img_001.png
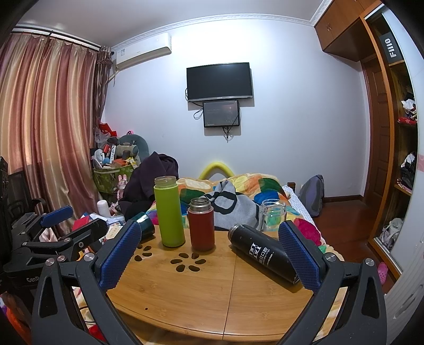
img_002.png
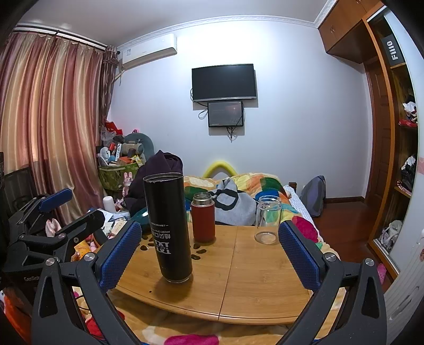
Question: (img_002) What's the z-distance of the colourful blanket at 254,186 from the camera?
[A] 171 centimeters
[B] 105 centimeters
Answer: B

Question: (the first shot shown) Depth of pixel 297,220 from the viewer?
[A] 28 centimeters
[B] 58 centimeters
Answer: B

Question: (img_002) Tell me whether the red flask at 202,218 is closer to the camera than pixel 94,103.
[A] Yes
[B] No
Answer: A

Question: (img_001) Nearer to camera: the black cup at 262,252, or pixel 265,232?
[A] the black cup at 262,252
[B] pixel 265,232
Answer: A

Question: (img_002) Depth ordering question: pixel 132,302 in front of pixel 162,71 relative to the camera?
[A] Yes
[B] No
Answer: A

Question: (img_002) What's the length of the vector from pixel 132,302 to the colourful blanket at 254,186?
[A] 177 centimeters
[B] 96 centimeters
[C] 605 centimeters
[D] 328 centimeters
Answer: B

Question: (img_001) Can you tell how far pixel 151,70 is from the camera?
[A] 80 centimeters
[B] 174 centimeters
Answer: B

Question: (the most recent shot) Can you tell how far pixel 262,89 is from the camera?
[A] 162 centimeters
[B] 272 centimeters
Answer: A

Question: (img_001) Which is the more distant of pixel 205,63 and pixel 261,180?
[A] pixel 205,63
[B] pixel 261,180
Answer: A

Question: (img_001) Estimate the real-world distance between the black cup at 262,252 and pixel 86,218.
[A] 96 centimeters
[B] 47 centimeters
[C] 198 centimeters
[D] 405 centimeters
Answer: A

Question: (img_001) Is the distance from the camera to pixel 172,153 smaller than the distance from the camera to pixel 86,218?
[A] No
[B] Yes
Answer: A

